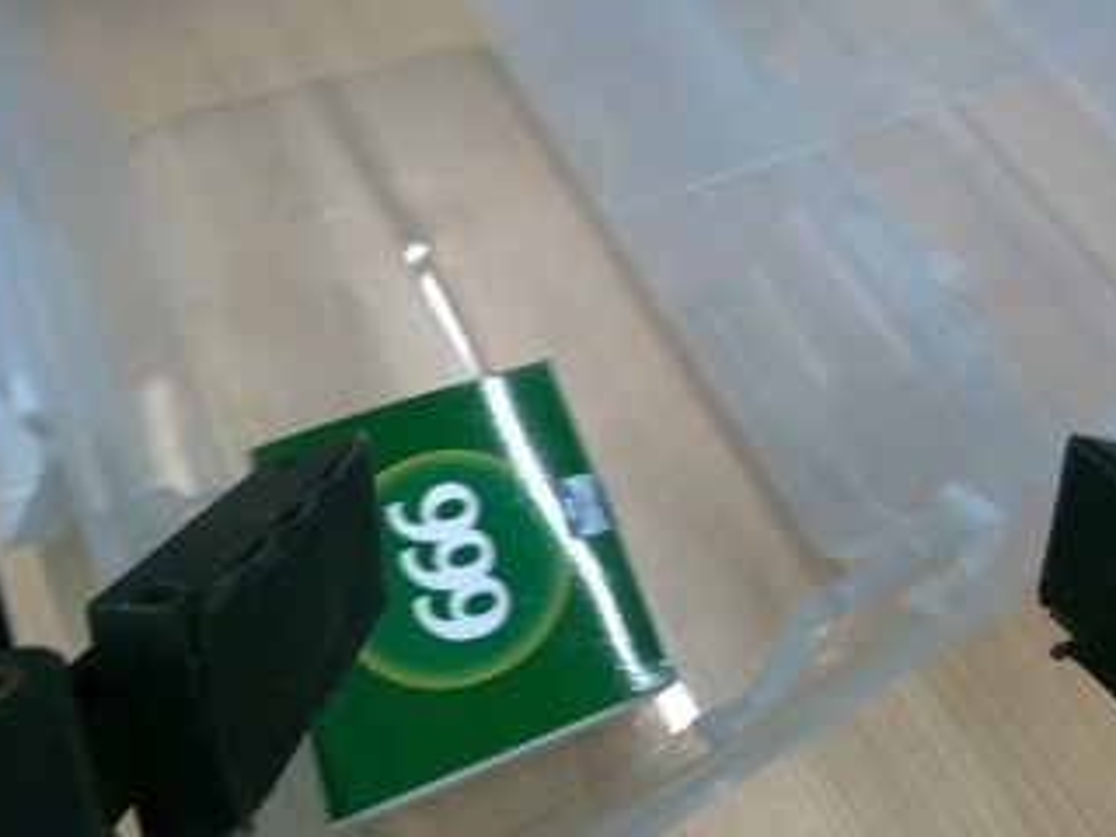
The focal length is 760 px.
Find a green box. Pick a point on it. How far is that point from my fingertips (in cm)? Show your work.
Where the fingertips would meet: pixel (703, 462), depth ≈ 11.2 cm
Green box: pixel (514, 646), depth ≈ 18.5 cm
Ahead = object depth − fingertip depth = 18.5 − 11.2 = 7.3 cm
Right of the fingertips ≈ -4.0 cm
Down from the fingertips ≈ 4.9 cm
Distance = √(ahead² + right² + down²) = √(7.3² + (-4.0)² + 4.9²) = 9.7 cm
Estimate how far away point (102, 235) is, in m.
0.29
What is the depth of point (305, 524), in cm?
7.5
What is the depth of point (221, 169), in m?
0.31
